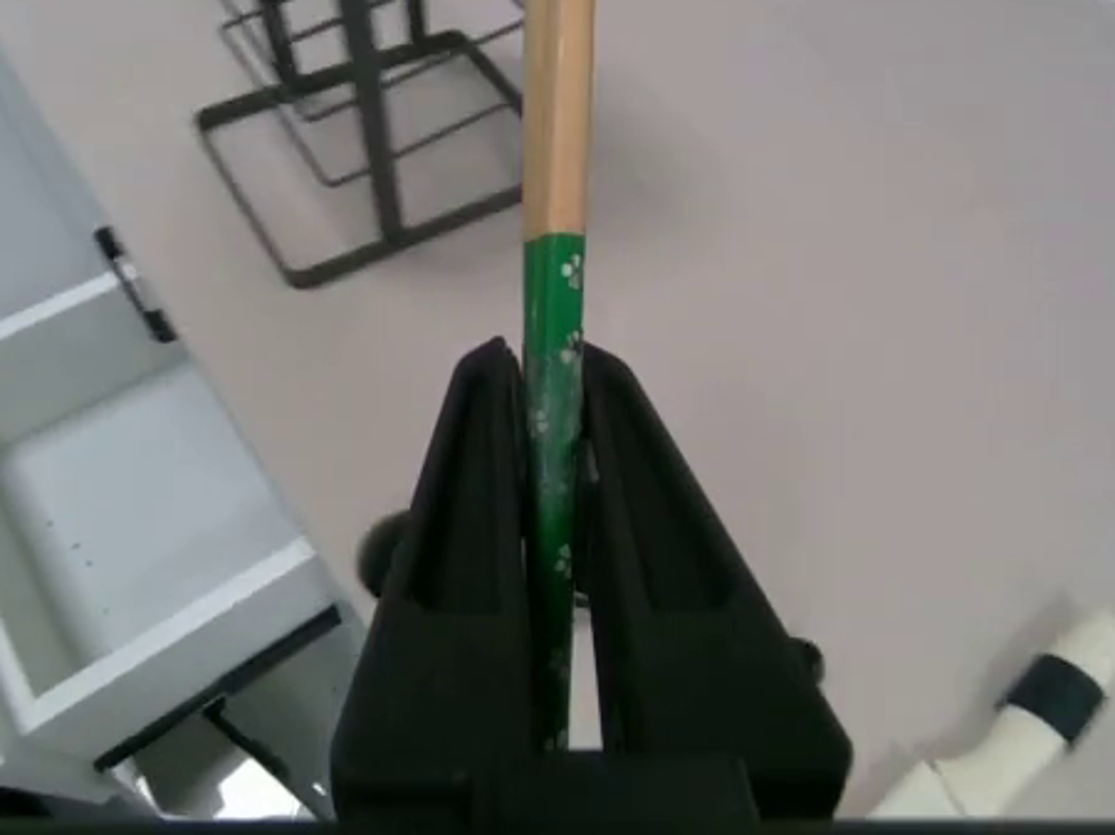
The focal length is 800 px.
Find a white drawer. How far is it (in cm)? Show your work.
Position in the image: (107, 564)
Edges: (11, 316), (165, 712)
Size in pixels = sqrt((165 - 11)^2 + (712 - 316)^2) = 425 px
Physical size ≈ 35.0 cm
Distance = focal length * physical size / size in pixels = 800 * 35.0 / 425 = 65.9 cm
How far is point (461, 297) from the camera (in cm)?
36.3
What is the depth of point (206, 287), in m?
0.358
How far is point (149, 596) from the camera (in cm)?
69.7
